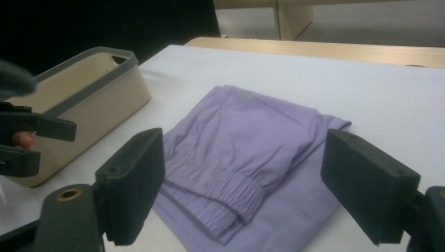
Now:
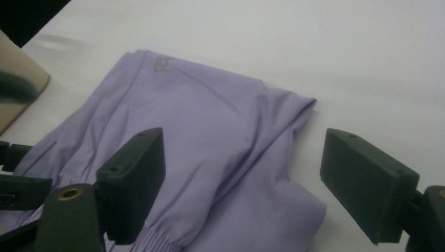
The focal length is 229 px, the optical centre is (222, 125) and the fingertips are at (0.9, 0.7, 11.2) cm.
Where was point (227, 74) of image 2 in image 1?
[292, 103]
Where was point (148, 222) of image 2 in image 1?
[249, 172]
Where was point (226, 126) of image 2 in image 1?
[293, 131]
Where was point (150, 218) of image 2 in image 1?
[251, 170]
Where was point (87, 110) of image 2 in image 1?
[192, 116]
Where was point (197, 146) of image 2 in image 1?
[273, 141]
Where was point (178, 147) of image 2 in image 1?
[259, 141]
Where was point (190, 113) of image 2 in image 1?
[266, 124]
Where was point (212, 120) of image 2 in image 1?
[282, 128]
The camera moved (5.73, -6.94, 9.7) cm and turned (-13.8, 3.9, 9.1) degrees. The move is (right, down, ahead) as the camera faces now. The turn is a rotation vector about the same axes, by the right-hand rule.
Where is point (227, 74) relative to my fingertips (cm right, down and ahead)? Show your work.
Match in image 1: (292, 103)
Lens distortion: small
With the camera's turn undone = (292, 103) rotated by (13.8, -3.9, -9.1) degrees = (270, 36)
Shift in x = 270 - 227 = 43 px
Pixels from centre = 270 - 222 = 48 px
Depth = (focal length * move right - pixels from centre * move ahead) / shift = (229 * 5.73 - 48 * 9.7) / 43 = (1312.17 - 465.6) / 43 = 846.57 / 43 = 19.7 cm
Right of the camera = (x - centre x) * depth / focal length = (227 - 222) * 19.7 / 229 = 0.4 cm
Down from the camera = (y - centre y) * depth / focal length = (74 - 125) * 19.7 / 229 = -4.4 cm
From the fingertips = (right, down, depth) - fingertips = (0.4, -4.4, 19.7) - (0.9, 0.7, 11.2) = (-0.5, -5.1, 8.5) cm
Between the fingers? no
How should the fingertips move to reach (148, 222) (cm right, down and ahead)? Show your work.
Match in image 1: (249, 172)
Lens distortion: small
With the camera's turn undone = (249, 172) rotated by (13.8, -3.9, -9.1) degrees = (236, 113)
Shift in y = 113 - 222 = -109 px
Pixels from centre = 113 - 125 = -12 px
Depth = (focal length * move down - pixels from centre * move ahead) / shift = (229 * (-6.94) - (-12) * 9.7) / (-109) = (-1589.26 - (-116.4)) / (-109) = -1472.86 / (-109) = 13.5 cm
Right of the camera = (x - centre x) * depth / focal length = (148 - 222) * 13.5 / 229 = -4.4 cm
Down from the camera = (y - centre y) * depth / focal length = (222 - 125) * 13.5 / 229 = 5.7 cm
From the fingertips = (right, down, depth) - fingertips = (-4.4, 5.7, 13.5) - (0.9, 0.7, 11.2) = (-5.3, 5.0, 2.3) cm
Between the fingers? no
